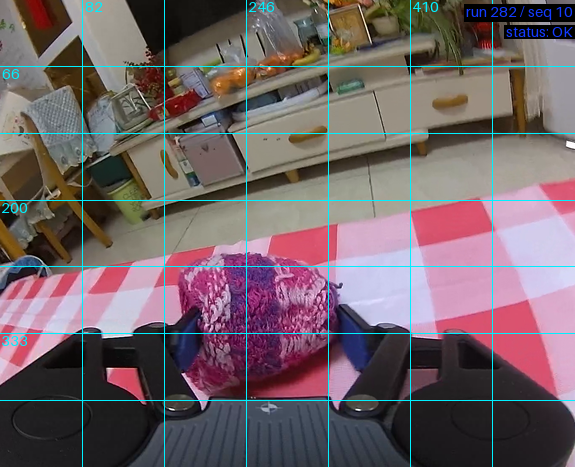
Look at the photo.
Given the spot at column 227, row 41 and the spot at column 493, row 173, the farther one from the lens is the spot at column 227, row 41.
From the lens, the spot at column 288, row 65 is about 102.7 cm away.
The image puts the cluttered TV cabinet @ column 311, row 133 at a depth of 110.2 cm.
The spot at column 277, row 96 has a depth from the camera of 113.6 cm.
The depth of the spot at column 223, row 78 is 106.3 cm.
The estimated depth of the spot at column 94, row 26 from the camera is 114.9 cm.
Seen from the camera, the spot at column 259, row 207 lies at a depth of 121.2 cm.
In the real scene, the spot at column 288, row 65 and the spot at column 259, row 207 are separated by 54.5 cm, point to point.
